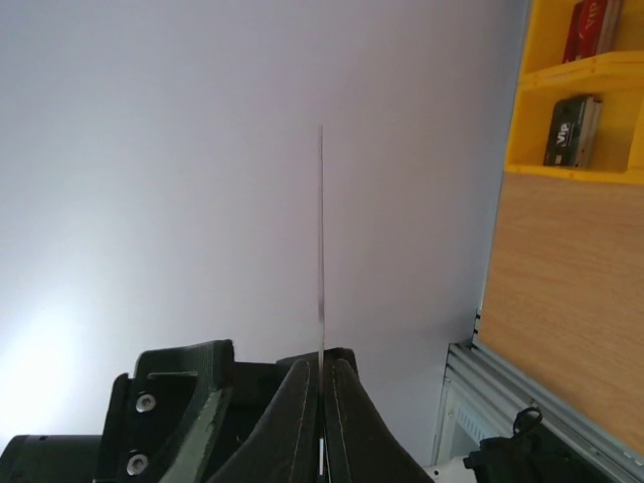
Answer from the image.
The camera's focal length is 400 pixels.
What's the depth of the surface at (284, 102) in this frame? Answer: 656 mm
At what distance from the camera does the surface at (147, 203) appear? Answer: 637 mm
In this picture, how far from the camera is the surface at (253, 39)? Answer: 629 mm
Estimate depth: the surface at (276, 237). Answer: 690 mm
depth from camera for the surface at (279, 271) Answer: 701 mm
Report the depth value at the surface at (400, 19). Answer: 671 mm
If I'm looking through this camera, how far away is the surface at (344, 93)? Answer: 674 mm
